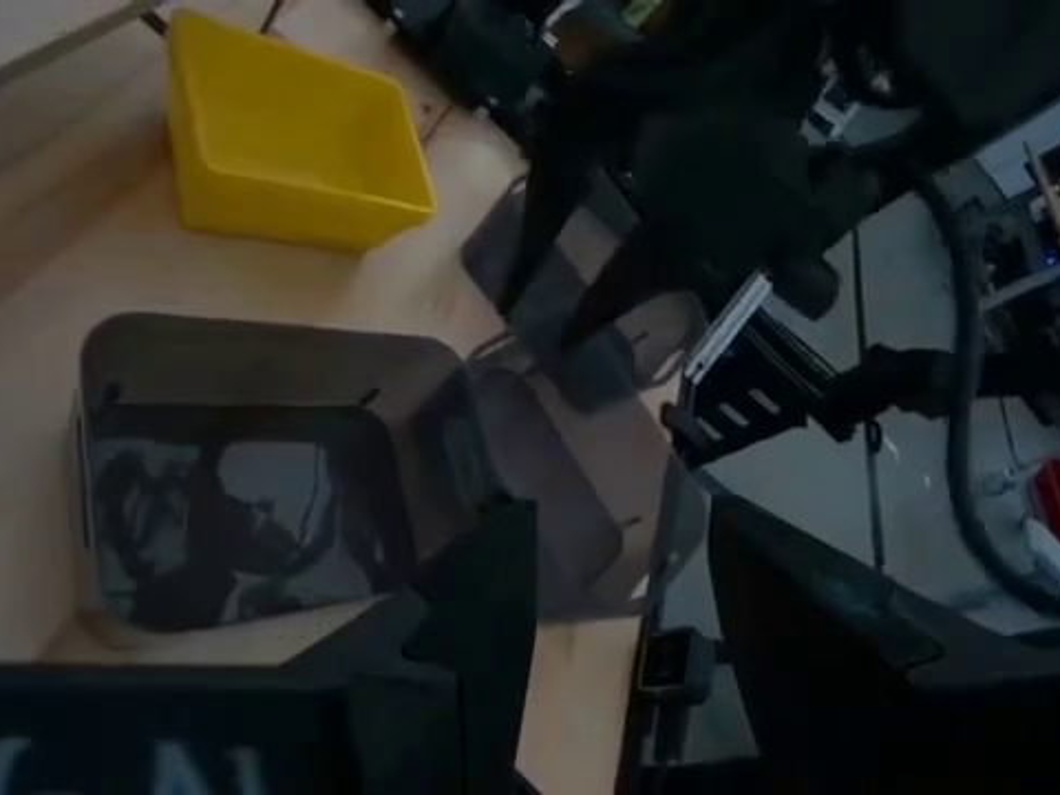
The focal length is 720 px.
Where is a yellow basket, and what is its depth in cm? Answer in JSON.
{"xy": [285, 155], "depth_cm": 49.9}
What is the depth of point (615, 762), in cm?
45.2
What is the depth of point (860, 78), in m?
0.21
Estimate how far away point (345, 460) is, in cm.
41.5
